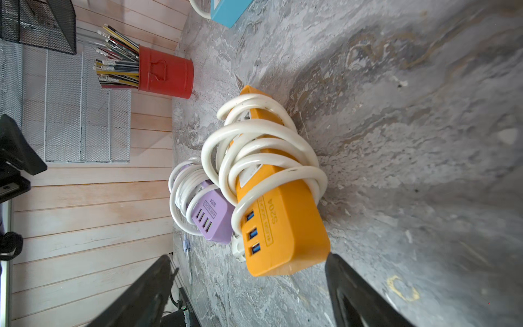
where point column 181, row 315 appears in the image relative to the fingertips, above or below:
below
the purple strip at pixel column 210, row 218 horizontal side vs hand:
left
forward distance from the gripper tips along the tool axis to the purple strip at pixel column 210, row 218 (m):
0.114
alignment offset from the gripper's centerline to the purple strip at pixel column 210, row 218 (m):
0.053 to the left, 0.076 down
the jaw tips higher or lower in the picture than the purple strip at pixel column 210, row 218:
lower
